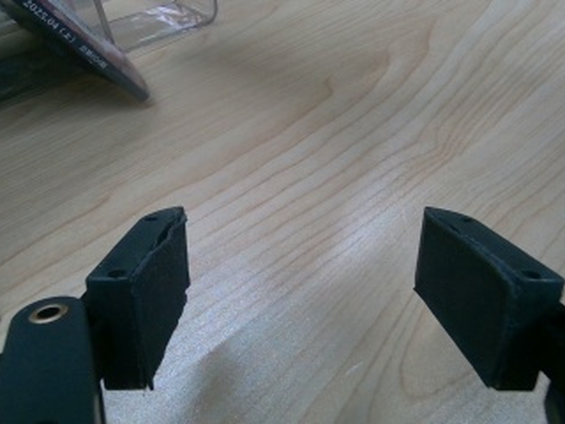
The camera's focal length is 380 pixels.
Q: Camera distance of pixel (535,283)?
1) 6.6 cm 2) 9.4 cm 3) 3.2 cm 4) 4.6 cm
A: 1
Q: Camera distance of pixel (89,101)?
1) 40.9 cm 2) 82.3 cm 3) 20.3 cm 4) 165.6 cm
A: 3
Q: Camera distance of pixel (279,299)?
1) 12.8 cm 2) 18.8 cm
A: 1
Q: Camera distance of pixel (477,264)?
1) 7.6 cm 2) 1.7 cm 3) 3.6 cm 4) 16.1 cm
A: 1
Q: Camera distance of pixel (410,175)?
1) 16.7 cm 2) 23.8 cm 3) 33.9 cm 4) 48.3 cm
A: 1
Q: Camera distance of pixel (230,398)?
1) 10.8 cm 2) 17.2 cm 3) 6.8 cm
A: 1
